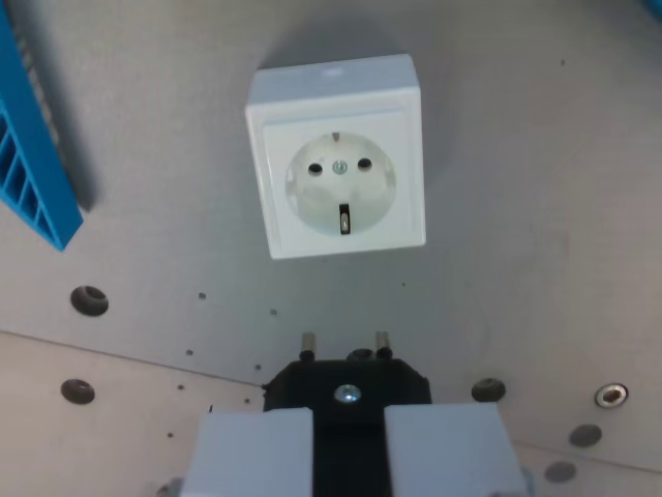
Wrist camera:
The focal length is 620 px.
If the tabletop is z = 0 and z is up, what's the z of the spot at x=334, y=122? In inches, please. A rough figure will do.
Roughly 2 in

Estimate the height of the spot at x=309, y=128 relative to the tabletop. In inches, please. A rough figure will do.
Roughly 2 in

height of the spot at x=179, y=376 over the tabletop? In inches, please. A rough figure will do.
Roughly 0 in

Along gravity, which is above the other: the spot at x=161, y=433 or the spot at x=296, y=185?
The spot at x=296, y=185

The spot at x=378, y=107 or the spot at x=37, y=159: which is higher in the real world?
The spot at x=378, y=107

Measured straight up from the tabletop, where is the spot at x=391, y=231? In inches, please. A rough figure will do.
Roughly 2 in

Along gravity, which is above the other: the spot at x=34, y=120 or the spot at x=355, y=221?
The spot at x=355, y=221

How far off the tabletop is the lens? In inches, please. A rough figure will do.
Roughly 10 in

